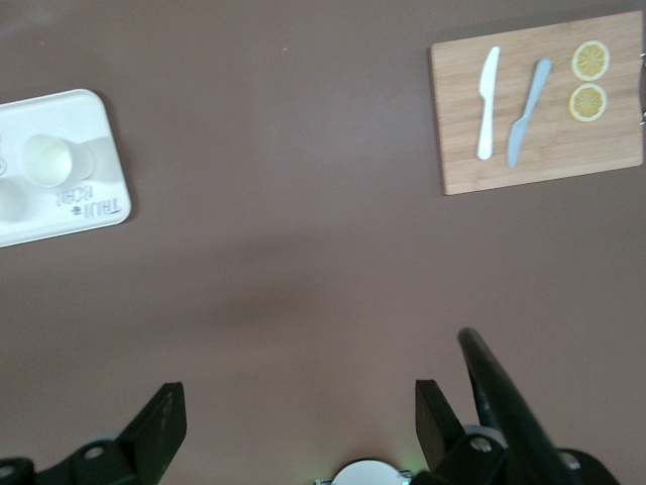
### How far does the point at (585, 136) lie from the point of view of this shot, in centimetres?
Approximately 63.3 cm.

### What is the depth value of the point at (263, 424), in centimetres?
Approximately 73.6 cm.

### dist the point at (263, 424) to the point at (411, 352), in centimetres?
31.0 cm or so.

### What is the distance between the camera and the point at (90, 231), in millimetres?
About 668 mm.

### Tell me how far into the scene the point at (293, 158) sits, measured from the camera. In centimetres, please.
The depth is 64.8 cm.

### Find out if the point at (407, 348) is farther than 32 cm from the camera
yep

